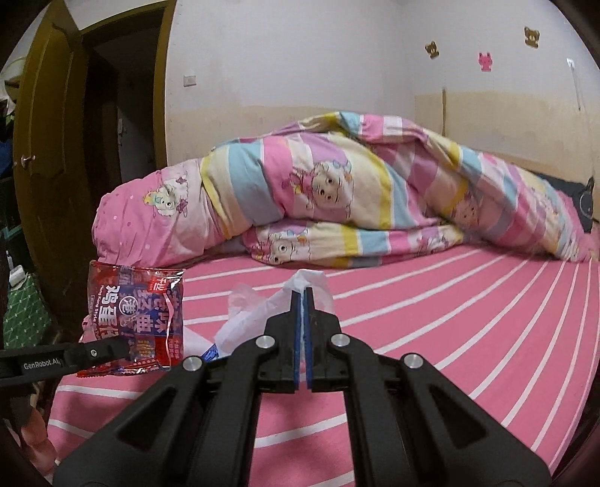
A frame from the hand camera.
Next: the spot at pixel (221, 64) or the spot at pixel (464, 224), which is closer to the camera?
Answer:
the spot at pixel (464, 224)
I want the one farther from the camera, the spot at pixel (405, 281) or the spot at pixel (279, 71).
Answer:
the spot at pixel (279, 71)
Estimate the camera's range to the spot at pixel (161, 266). Measure in millimetres. A rough figure will do.
Answer:
around 416 mm
Work out how far the spot at pixel (426, 274) is from the camera's viewpoint. Measure in millimetres. A rough figure will do.
Answer:
around 428 mm
